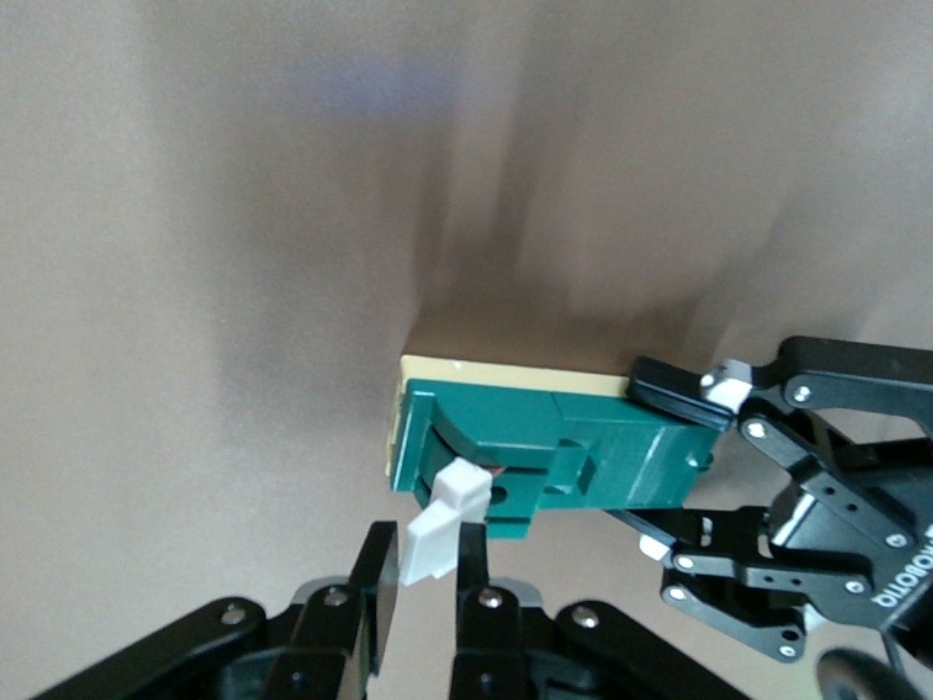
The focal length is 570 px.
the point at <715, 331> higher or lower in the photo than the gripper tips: higher
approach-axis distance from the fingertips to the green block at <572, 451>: 1.7cm
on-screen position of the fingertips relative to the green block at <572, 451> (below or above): below
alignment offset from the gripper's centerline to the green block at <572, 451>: 4.3cm right / 2.7cm up
